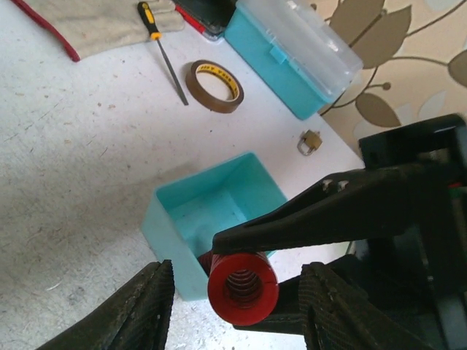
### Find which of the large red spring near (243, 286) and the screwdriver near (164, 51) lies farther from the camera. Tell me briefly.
The farther one is the screwdriver.

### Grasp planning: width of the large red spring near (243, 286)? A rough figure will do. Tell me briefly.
I'd say 26 millimeters.

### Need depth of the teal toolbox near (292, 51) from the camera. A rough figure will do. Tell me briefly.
That's 510 millimeters.

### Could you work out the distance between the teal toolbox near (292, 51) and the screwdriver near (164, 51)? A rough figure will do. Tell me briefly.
Approximately 224 millimeters.

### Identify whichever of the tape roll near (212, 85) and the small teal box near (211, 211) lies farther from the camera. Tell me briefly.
Probably the tape roll.

